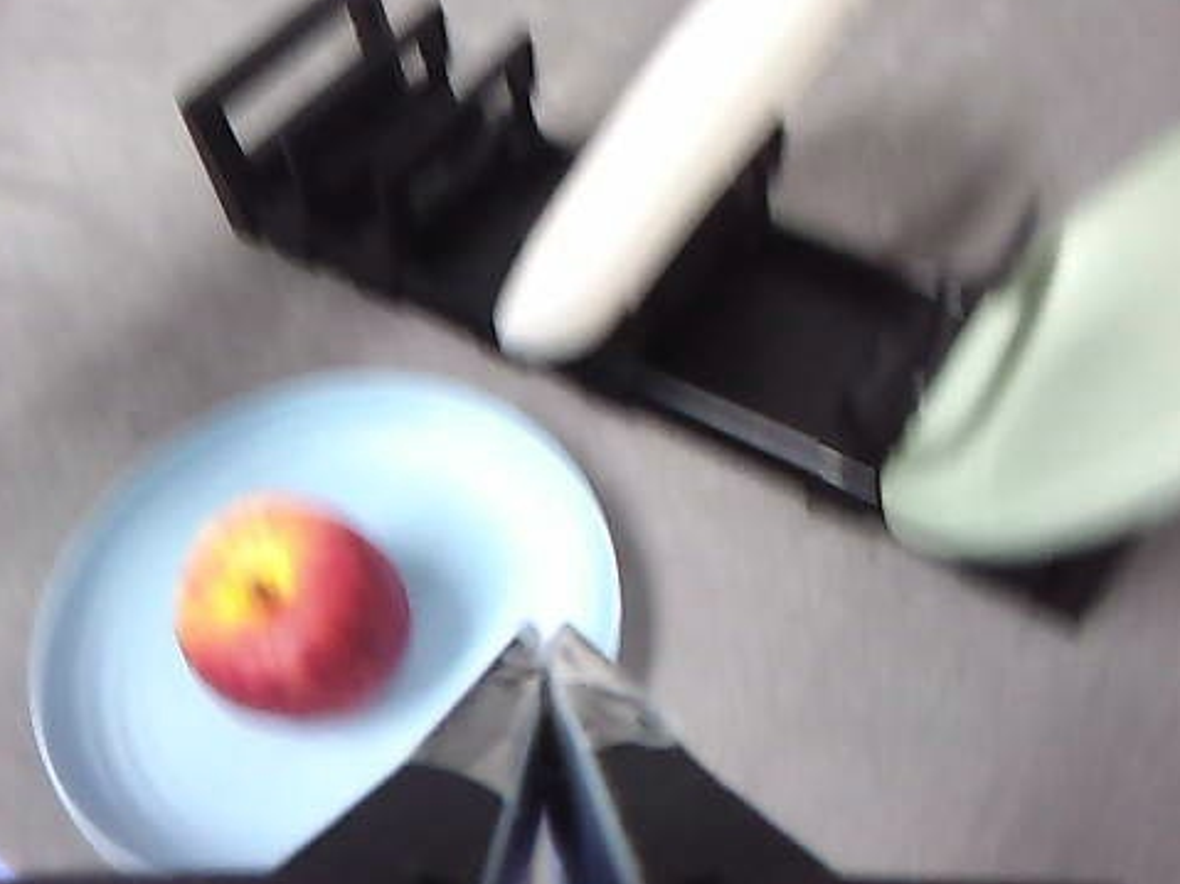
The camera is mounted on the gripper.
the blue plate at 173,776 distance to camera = 0.369 m
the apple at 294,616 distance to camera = 0.328 m
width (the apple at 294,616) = 0.073 m
